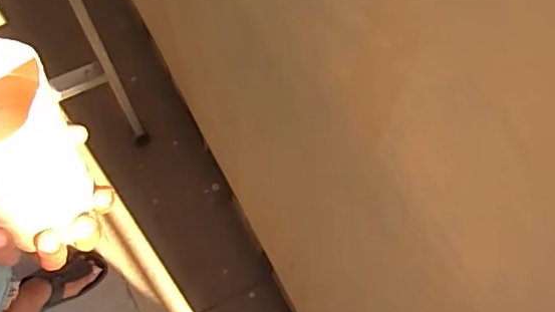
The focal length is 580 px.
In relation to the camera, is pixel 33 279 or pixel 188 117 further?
pixel 188 117

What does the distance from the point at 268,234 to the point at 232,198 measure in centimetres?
14.5

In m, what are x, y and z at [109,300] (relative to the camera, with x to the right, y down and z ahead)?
(-0.400, 0.345, 1.366)

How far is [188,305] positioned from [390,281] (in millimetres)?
487

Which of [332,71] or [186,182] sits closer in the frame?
[332,71]

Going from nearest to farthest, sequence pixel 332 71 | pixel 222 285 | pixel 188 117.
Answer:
pixel 332 71 < pixel 222 285 < pixel 188 117

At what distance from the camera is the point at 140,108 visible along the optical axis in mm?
1678

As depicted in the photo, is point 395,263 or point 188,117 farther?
point 188,117

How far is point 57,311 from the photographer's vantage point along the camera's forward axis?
133.3 cm

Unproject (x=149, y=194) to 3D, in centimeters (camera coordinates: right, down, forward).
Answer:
(-33.2, 9.9, 149.6)

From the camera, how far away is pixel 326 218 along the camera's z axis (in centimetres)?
134.2

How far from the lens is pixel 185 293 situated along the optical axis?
1402mm

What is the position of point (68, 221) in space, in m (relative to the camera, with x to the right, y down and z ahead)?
(-0.150, 0.047, 0.414)

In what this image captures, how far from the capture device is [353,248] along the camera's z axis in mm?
1294

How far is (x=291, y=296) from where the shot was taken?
1321 mm

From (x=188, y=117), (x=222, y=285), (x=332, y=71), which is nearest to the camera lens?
(x=332, y=71)

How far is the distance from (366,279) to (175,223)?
1.656ft

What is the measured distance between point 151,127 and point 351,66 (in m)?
1.160

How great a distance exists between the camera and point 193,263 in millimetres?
1419

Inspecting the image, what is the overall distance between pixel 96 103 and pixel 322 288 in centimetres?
69.3

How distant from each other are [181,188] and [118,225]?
184mm

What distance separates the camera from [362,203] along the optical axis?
1.316 meters

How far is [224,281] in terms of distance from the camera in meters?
1.398
